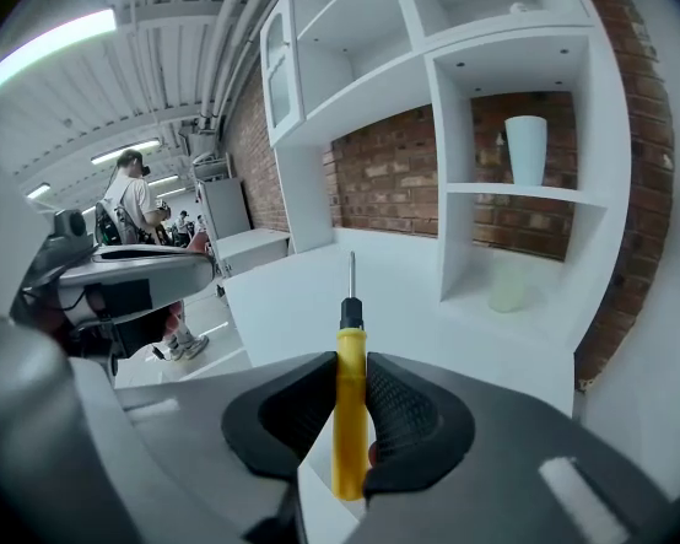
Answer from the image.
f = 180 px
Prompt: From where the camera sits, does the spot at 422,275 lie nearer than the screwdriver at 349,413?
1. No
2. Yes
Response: 1

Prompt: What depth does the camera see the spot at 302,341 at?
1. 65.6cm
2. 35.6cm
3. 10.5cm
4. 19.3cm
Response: 2

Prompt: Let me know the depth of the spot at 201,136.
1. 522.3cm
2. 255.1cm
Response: 2

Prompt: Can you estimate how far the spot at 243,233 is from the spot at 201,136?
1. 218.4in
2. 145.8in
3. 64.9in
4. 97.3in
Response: 4

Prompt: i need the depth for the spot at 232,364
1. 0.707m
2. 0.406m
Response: 2

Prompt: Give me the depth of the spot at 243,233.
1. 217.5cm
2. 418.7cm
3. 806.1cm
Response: 1

